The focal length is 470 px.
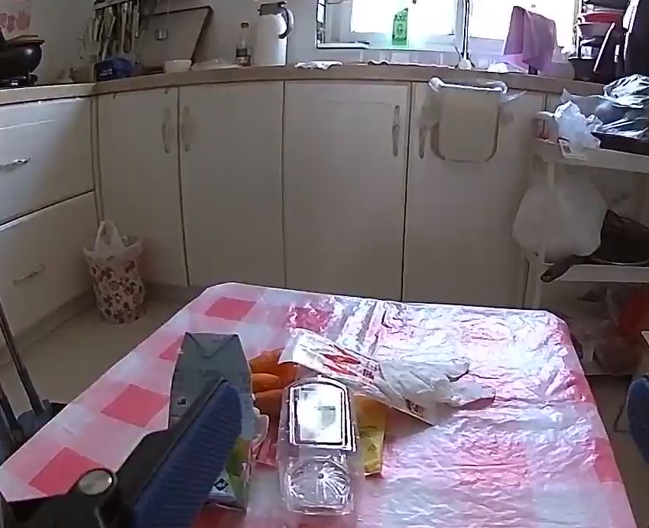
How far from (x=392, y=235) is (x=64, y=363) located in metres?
1.075

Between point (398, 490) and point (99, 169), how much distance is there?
158.6 centimetres

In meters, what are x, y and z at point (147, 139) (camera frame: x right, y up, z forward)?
(-0.607, 0.398, 1.458)

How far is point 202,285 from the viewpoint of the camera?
1.582 metres

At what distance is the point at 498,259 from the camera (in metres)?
1.250

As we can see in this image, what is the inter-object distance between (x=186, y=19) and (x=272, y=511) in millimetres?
1947

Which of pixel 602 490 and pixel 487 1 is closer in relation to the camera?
pixel 602 490

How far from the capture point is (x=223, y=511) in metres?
0.302

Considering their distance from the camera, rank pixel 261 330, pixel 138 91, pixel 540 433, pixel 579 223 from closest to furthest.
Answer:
1. pixel 540 433
2. pixel 261 330
3. pixel 579 223
4. pixel 138 91

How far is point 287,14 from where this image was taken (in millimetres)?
1605

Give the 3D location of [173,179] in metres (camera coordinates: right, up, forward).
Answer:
(-0.503, 0.267, 1.477)

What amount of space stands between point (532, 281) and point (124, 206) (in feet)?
4.409

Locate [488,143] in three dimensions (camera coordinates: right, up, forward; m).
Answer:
(0.396, 0.298, 1.078)

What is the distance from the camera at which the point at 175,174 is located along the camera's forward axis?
1.469 metres

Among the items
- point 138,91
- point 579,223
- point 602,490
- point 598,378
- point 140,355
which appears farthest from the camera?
point 138,91

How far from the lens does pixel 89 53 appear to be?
5.836 ft

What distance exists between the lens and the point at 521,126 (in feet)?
3.664

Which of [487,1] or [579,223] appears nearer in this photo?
[579,223]

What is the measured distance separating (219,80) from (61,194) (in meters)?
0.655

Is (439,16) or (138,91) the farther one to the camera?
(439,16)

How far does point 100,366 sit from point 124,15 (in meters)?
1.424

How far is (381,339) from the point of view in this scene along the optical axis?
1.776 ft

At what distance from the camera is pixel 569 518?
26.3 centimetres
